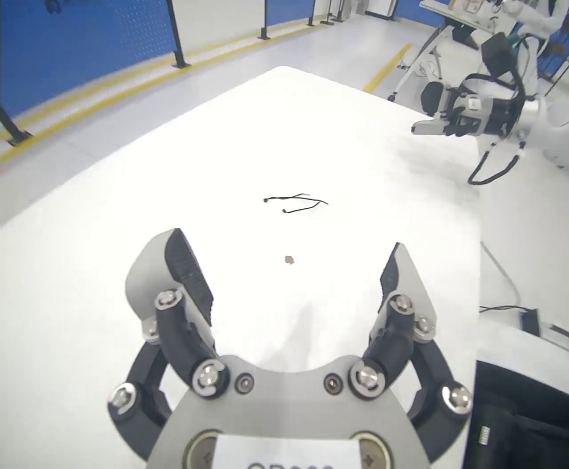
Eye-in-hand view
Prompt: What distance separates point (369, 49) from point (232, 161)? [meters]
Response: 3.56

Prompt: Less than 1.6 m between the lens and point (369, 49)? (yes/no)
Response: No

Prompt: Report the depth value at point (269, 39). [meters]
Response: 2.57

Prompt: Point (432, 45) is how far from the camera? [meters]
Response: 1.77

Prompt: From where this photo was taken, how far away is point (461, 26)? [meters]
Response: 1.36

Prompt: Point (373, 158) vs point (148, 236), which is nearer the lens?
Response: point (148, 236)

